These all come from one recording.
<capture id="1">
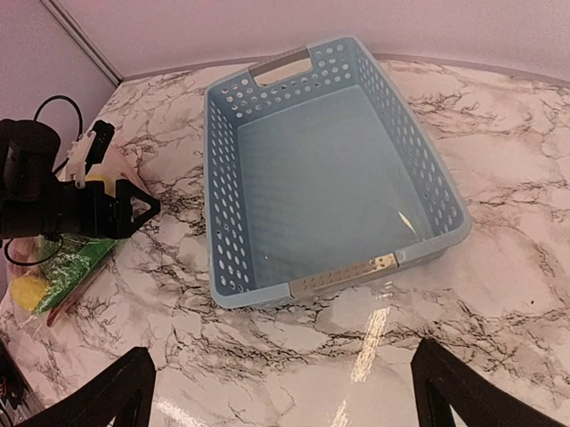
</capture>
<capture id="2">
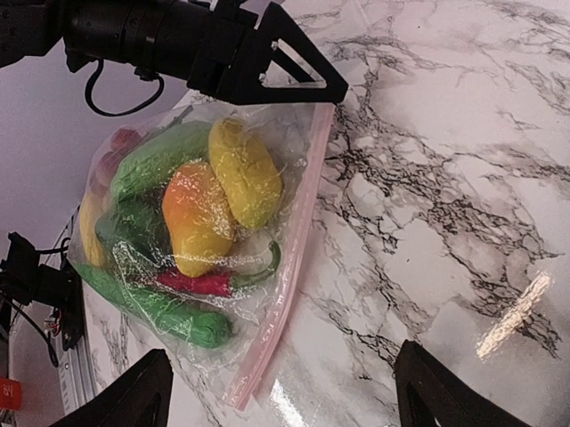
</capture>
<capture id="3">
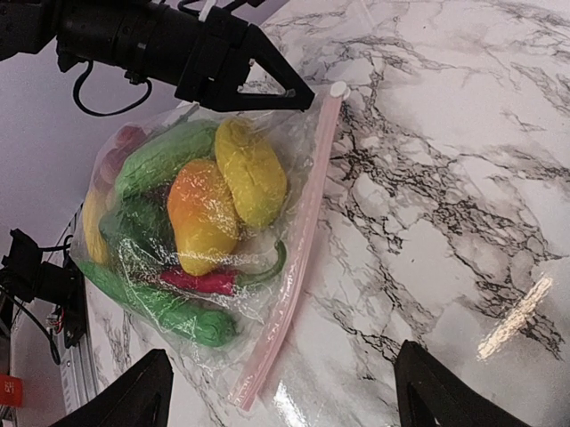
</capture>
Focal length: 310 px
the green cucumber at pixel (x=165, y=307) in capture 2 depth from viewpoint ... 23.0 centimetres
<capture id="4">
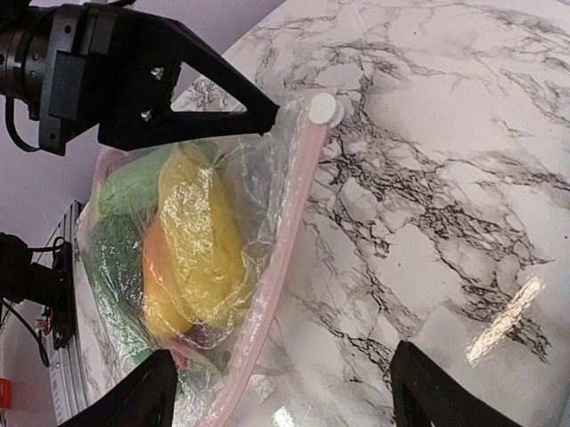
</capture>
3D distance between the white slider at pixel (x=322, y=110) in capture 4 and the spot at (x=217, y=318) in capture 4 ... 13.6 centimetres
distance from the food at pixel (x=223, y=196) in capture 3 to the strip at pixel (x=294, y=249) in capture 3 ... 7.2 centimetres
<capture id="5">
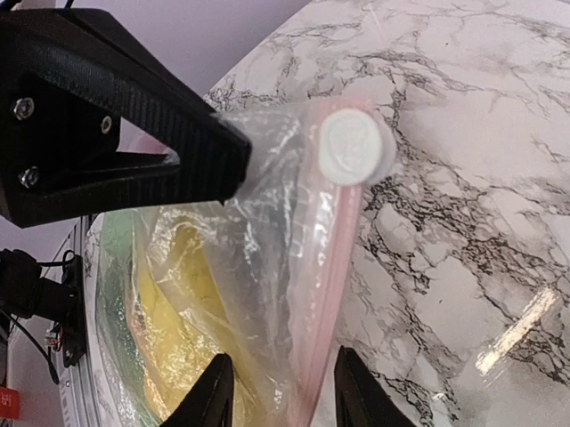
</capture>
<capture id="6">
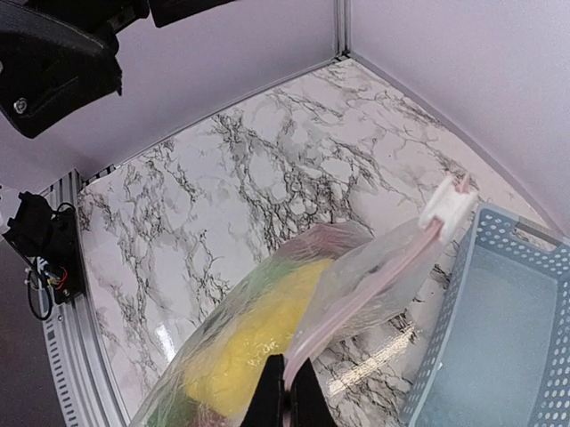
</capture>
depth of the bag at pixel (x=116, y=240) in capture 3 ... 25.4 centimetres
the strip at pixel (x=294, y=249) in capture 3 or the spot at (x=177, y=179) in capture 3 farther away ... the spot at (x=177, y=179) in capture 3
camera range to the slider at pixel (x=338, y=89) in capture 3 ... 24.4 centimetres
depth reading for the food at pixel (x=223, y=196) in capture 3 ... 24.1 centimetres
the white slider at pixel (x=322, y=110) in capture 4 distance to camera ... 13.9 centimetres
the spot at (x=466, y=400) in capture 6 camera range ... 28.1 centimetres
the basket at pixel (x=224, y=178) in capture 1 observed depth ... 33.5 centimetres
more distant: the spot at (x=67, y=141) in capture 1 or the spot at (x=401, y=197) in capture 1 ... the spot at (x=67, y=141) in capture 1
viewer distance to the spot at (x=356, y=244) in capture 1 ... 30.2 centimetres
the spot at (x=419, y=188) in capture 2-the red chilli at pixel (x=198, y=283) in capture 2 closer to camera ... the spot at (x=419, y=188) in capture 2
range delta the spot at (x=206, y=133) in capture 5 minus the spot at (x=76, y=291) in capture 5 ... -33.3 centimetres
